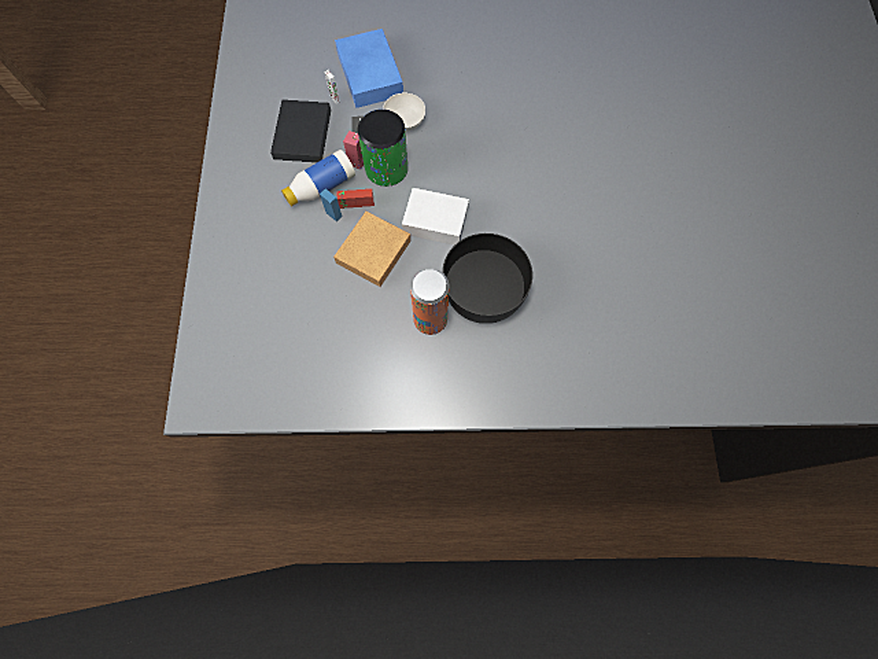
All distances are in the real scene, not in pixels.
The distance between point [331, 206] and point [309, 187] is 55 mm.
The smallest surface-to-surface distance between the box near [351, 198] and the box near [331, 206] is 8 mm.
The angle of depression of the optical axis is 70 deg.
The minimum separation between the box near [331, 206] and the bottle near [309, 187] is 19 mm.
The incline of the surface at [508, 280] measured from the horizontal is 0 deg.
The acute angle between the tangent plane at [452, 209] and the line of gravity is 90 deg.
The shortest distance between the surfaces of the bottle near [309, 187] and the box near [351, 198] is 15 mm.
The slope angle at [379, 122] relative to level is 0 deg.
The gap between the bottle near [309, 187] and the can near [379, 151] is 19 mm.
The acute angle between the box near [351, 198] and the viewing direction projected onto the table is 84 deg.
